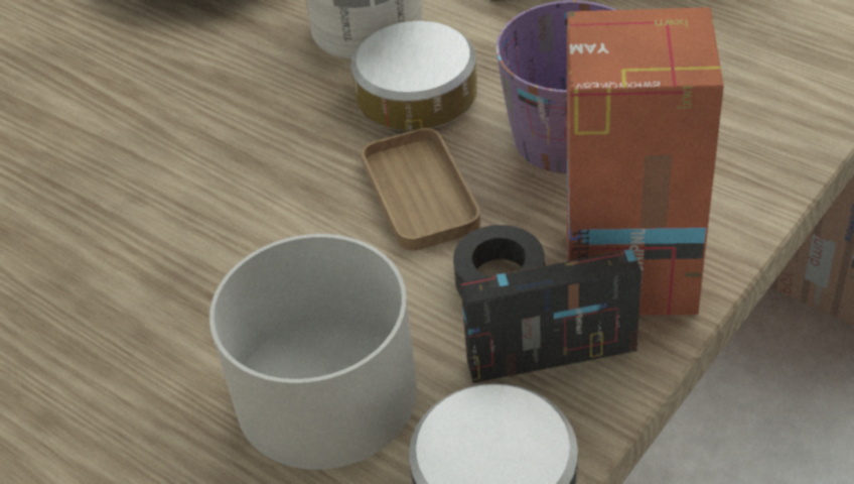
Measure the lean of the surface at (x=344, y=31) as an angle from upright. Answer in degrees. 1 degree
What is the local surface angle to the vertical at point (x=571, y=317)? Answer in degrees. 0 degrees
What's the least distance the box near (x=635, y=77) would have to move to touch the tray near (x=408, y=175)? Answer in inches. 2.1 inches
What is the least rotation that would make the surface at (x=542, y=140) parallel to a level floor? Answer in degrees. 82 degrees
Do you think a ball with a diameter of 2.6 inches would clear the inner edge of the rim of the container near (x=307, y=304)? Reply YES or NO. YES
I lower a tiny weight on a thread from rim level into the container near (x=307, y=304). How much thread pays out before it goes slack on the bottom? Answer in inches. 2.6 inches
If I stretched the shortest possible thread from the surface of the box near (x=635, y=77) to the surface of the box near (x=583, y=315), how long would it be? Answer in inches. 0.4 inches
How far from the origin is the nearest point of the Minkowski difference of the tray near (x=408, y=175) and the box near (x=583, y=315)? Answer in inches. 3.7 inches
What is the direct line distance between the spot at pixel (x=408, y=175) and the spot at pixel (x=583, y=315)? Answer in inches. 7.6 inches
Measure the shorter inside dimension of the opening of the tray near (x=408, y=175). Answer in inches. 2.0 inches
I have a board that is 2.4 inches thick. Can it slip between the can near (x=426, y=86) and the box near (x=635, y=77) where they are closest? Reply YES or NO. YES
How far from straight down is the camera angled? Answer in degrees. 44 degrees
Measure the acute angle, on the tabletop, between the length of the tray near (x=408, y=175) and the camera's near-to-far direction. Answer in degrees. 14 degrees
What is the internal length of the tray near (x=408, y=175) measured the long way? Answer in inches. 3.7 inches
